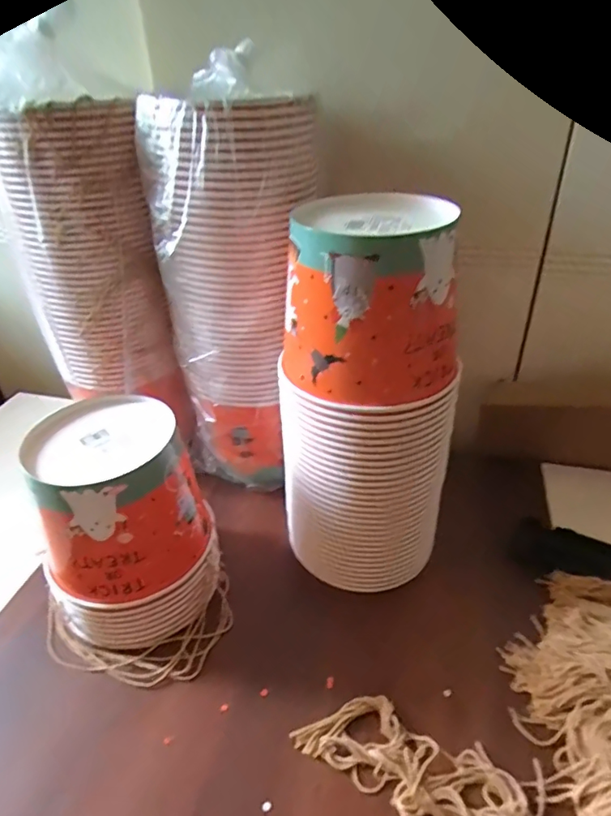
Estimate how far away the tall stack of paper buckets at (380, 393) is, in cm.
48.3
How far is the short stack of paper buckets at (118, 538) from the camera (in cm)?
49.1
